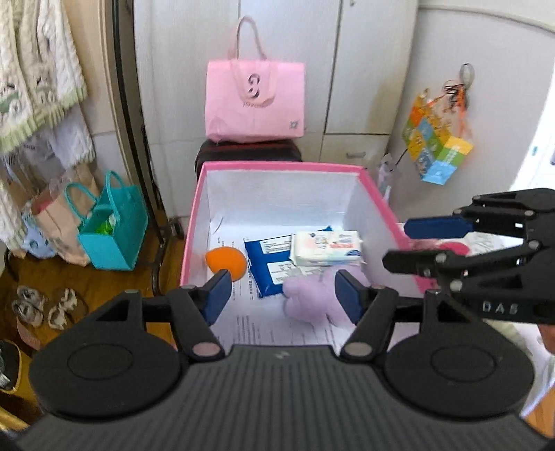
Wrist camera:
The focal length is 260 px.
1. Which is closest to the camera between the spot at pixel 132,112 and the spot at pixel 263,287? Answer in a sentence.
That's the spot at pixel 263,287.
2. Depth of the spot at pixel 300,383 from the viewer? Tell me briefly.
About 4.8 cm.
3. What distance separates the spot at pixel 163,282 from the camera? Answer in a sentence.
I'd estimate 99.3 cm.
